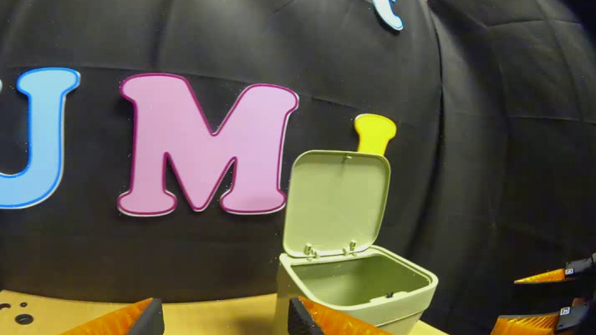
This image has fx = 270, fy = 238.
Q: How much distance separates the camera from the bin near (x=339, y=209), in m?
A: Roughly 0.457 metres.
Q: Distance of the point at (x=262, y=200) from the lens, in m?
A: Roughly 0.579 metres.
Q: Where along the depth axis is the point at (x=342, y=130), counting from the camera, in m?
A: Roughly 0.669 metres.
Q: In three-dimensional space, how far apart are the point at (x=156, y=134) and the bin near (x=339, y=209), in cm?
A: Roughly 36.5 centimetres.
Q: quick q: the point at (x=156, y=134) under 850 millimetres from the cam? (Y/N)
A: Y.
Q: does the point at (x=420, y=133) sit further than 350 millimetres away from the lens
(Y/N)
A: Y.
